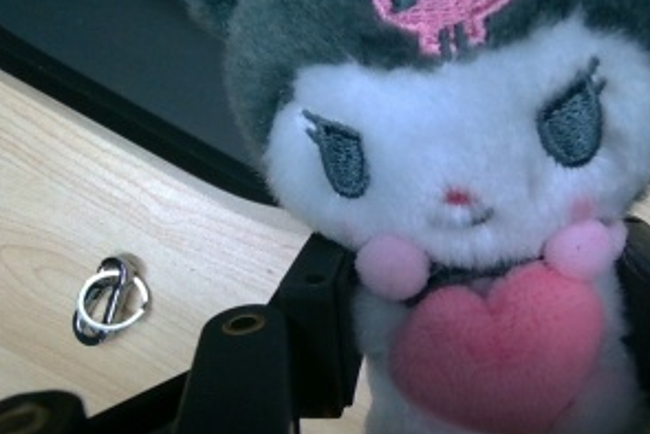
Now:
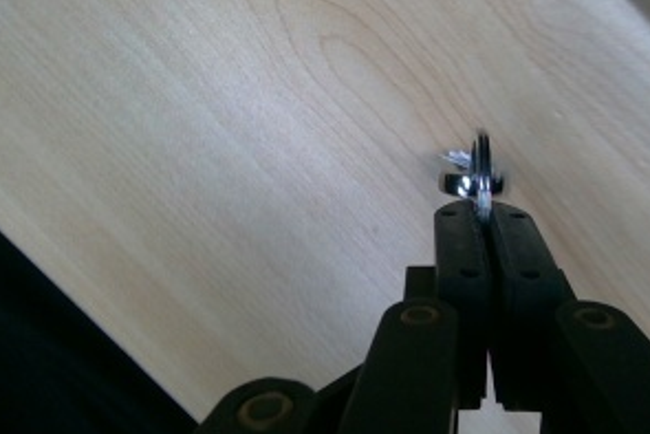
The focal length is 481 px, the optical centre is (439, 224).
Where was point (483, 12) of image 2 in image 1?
[125, 226]
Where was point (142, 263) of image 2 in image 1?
out of view
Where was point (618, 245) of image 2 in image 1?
hidden
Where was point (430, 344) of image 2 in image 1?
on the gripper
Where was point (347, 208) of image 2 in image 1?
[88, 366]
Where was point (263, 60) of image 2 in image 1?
[3, 294]
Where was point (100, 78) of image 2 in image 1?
out of view
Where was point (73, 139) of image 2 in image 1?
out of view
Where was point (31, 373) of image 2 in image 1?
out of view
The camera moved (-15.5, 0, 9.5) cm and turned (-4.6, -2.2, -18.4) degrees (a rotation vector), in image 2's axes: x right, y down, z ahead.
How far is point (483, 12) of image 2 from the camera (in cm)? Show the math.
Match in image 1: (125, 226)
Lens distortion: small
With the camera's turn undone = (125, 226) rotated by (4.6, 2.2, 18.4) degrees = (168, 93)
Parallax in x = 168 - 483 = -315 px
Pixels from centre = 168 - 439 = -271 px
Depth = (focal length * move right - pixels from centre * move ahead) / parallax = (481 * (-15.5) - (-271) * 9.5) / (-315) = (-7455.5 - (-2574.5)) / (-315) = -4881 / (-315) = 15.5 cm
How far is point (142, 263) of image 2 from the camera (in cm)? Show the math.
Match in image 1: out of view, so can't triangulate
Depth by eye: about 17.7 cm
